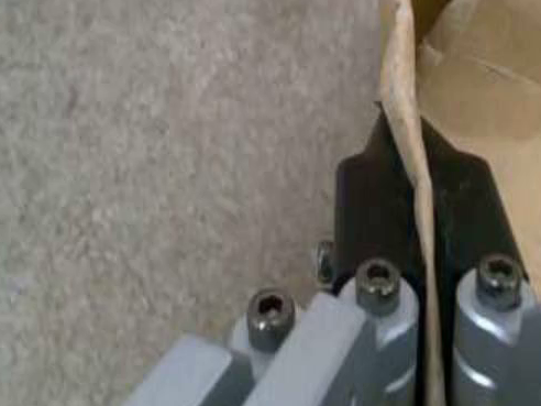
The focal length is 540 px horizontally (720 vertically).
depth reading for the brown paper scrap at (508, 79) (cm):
15
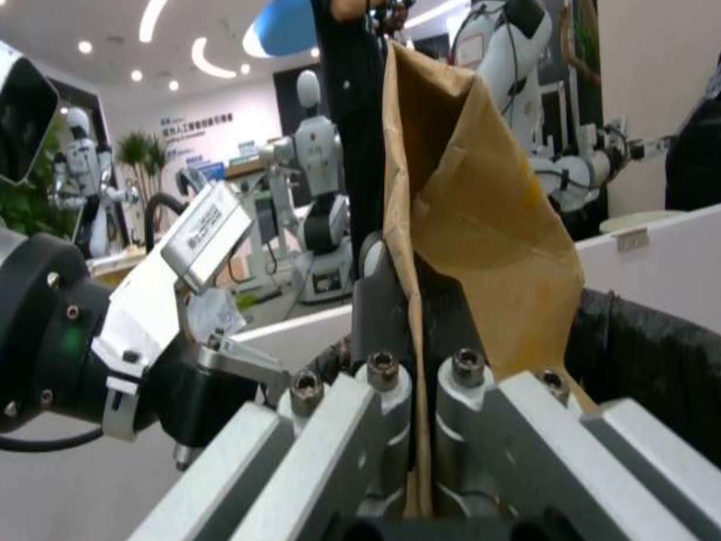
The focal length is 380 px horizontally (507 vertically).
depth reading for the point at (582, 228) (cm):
118
